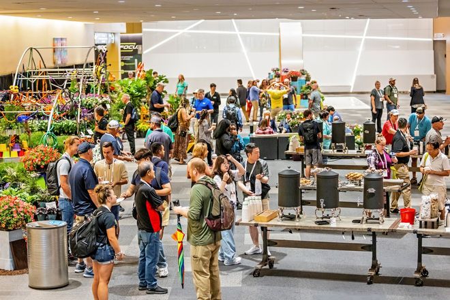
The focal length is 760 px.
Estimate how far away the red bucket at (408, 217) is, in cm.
857.8
